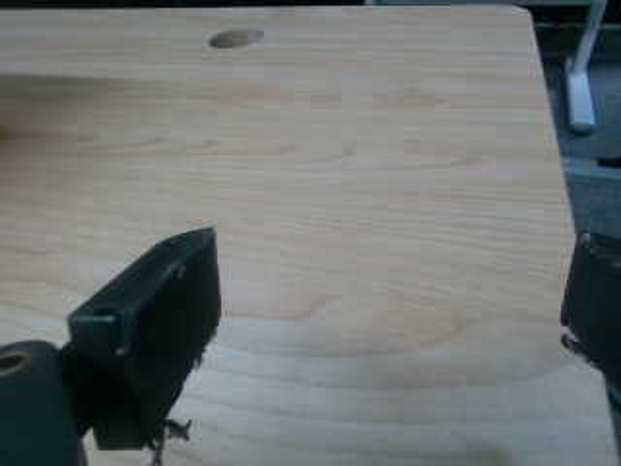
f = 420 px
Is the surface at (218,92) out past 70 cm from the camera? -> no
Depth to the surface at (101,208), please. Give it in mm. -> 224 mm
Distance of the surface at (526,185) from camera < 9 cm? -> no
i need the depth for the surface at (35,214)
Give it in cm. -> 22.7 cm
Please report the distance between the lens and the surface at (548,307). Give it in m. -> 0.146 m
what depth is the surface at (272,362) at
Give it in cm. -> 14.7 cm
